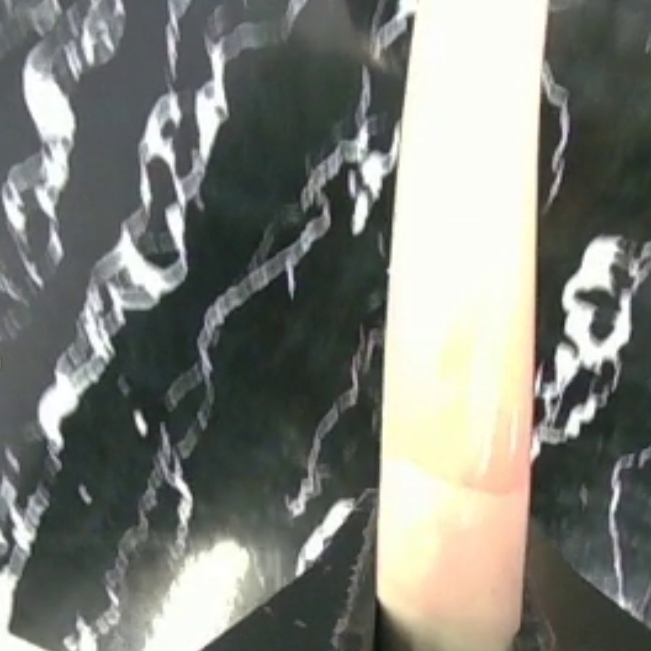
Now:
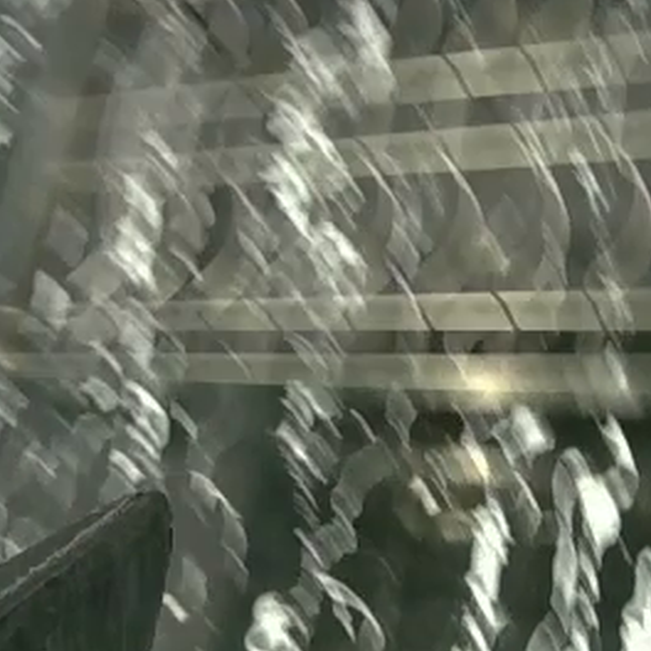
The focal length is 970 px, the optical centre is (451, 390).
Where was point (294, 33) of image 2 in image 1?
out of view
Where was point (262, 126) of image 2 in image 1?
out of view
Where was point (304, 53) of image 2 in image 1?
out of view
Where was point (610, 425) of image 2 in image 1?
out of view
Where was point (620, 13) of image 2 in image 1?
out of view
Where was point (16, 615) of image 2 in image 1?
on the gripper
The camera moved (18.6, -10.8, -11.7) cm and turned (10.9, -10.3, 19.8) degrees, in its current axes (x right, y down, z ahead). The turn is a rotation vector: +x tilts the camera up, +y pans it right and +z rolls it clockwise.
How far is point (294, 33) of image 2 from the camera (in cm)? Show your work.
Match in image 1: out of view, so can't triangulate
Estimated depth: about 55.6 cm
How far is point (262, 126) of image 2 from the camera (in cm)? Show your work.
Match in image 1: out of view, so can't triangulate
Estimated depth: about 54.0 cm
